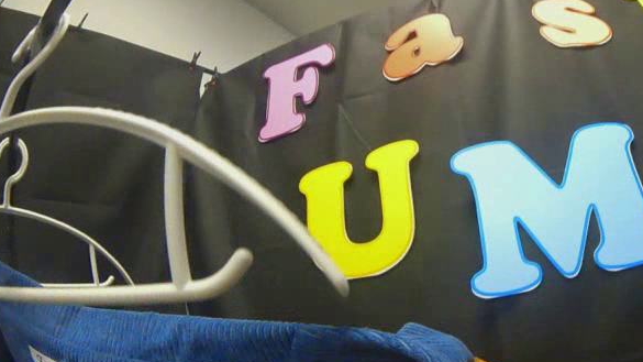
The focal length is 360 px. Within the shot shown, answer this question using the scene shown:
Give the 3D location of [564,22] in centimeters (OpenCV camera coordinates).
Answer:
(52.6, -45.3, 61.4)

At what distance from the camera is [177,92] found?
1335mm

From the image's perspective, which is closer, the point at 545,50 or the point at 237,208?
the point at 545,50

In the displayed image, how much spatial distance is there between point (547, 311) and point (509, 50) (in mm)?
643

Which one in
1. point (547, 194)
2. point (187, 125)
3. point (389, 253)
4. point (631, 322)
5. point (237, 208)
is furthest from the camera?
point (187, 125)

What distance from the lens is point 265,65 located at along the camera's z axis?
1229 millimetres

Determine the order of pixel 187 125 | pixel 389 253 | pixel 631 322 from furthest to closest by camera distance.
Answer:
pixel 187 125
pixel 389 253
pixel 631 322

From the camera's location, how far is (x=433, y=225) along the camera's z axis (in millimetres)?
618

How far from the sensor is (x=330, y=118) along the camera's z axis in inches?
36.71

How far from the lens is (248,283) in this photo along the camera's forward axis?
810mm

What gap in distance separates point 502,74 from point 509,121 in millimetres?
150

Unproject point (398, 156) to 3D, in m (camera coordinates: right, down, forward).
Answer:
(0.165, -0.060, 0.749)

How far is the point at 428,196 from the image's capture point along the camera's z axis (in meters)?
0.650

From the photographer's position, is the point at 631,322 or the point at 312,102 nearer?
the point at 631,322

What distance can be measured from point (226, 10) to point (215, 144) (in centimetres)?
173.2

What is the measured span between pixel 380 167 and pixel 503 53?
1.358 ft

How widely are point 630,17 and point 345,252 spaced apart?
917 millimetres

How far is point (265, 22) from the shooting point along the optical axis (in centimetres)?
261.3

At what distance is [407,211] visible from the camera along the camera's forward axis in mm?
678

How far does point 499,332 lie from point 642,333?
23.7 centimetres

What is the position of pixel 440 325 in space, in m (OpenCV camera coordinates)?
(0.187, 0.282, 0.533)

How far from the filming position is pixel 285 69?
115.6 centimetres

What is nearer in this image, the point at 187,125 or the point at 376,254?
the point at 376,254
